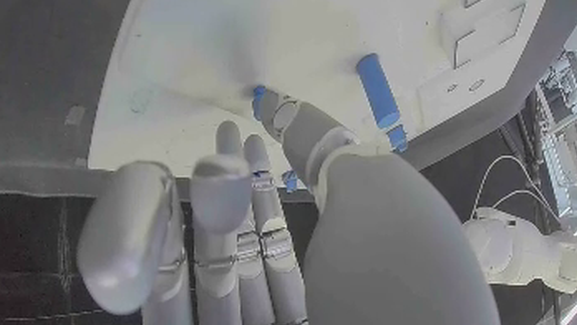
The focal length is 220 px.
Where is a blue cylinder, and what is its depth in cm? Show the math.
Location: (373, 82)
Edge pixels: (364, 56), (390, 124)
Apparent span = sqrt((390 - 364)^2 + (124 - 56)^2) = 73 px
Physical span ≈ 4.3 cm
Distance from the camera = focal length * physical span / apparent span = 220 * 4.3 / 73 = 13.0 cm
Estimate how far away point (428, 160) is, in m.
0.620
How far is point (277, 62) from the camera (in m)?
0.132
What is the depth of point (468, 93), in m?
0.255
